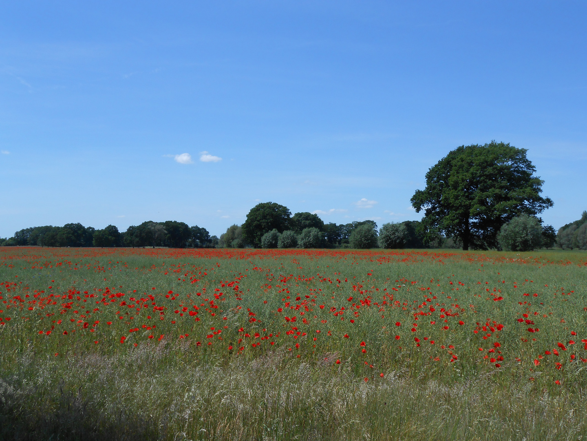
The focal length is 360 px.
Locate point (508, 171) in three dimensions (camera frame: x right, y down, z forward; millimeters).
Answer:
(23850, -5403, 40000)

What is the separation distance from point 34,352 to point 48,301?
2547 mm

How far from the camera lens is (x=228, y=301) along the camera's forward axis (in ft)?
25.4

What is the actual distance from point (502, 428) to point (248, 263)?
657 inches

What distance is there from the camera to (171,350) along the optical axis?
5.06m

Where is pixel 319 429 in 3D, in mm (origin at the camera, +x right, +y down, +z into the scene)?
(226, 1794, 3098)

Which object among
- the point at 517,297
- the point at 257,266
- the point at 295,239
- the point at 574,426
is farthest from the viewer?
the point at 295,239

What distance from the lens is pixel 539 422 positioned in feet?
10.4

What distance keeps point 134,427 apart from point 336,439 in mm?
1698

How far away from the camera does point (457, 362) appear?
495 centimetres

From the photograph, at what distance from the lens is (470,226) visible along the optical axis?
4259cm

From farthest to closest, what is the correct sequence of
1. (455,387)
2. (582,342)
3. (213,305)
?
(213,305) → (582,342) → (455,387)

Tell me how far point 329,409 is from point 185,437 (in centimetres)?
128

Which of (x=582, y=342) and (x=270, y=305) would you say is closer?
(x=582, y=342)

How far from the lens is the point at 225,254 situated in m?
28.1

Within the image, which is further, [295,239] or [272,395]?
[295,239]

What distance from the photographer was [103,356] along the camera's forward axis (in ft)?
15.8

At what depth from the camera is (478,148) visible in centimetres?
4353

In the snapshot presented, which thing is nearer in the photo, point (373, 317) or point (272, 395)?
point (272, 395)

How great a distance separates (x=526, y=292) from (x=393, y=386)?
794 cm

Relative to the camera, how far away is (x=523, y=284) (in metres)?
11.4

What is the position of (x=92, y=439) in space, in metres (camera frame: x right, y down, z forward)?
(-1.62, 1.76, 2.90)

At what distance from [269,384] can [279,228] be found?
243 feet
